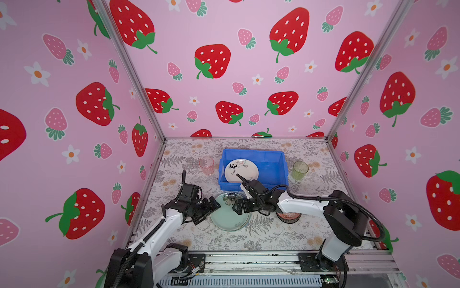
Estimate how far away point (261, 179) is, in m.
1.002
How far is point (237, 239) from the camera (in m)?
0.823
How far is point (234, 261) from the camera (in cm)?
77.2
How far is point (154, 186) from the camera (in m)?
1.003
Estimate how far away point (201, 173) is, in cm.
106.0
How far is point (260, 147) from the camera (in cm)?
119.1
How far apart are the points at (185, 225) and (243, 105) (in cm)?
74.9
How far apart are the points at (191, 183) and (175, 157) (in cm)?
23.8
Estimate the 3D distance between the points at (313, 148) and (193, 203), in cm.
87.3
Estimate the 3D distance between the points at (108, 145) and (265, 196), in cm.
69.8
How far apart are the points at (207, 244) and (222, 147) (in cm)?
61.1
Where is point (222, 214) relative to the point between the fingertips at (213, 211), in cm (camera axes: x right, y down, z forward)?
4.7, 2.1, 1.3
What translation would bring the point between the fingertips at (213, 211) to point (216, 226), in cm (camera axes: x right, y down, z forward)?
1.7, 6.9, -0.8
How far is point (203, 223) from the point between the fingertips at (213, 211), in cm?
8.3
